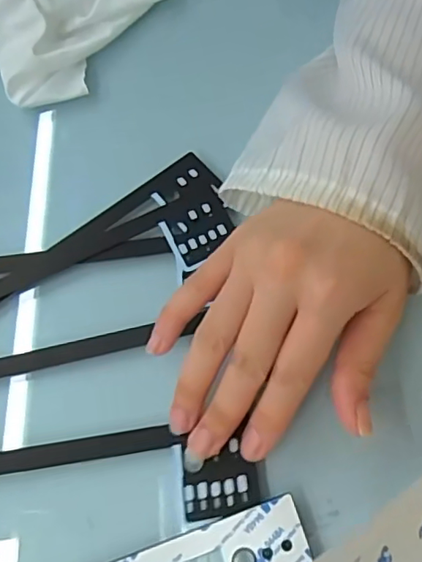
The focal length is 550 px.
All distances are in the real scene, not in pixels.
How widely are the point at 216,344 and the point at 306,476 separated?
7.4 centimetres

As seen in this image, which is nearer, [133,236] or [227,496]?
[227,496]

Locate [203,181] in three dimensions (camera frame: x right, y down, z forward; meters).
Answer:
(-0.003, -0.060, 0.321)

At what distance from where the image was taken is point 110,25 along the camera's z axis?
0.373 metres

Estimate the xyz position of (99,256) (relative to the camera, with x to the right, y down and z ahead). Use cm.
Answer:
(-6.0, -1.5, 31.1)

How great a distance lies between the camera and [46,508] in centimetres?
26.3

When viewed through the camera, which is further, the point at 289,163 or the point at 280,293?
the point at 289,163

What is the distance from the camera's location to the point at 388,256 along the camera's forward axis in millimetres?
234

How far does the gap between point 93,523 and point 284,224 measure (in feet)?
0.519

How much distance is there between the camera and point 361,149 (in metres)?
0.234

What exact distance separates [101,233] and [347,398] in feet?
0.544

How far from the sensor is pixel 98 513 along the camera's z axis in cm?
25.9

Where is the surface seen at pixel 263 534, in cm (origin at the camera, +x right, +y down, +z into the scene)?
(2.4, 10.8, 24.3)

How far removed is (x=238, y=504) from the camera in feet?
0.823

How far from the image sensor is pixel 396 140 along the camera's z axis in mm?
230

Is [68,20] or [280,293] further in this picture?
[68,20]

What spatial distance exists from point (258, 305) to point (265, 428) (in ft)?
0.182

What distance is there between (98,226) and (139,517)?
154 mm

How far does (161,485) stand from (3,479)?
73mm

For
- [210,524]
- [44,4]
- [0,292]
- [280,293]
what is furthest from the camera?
[44,4]

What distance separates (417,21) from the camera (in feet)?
0.881

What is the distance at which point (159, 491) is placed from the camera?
25.7 centimetres

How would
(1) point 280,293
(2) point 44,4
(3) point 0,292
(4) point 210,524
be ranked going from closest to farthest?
(1) point 280,293 < (4) point 210,524 < (3) point 0,292 < (2) point 44,4
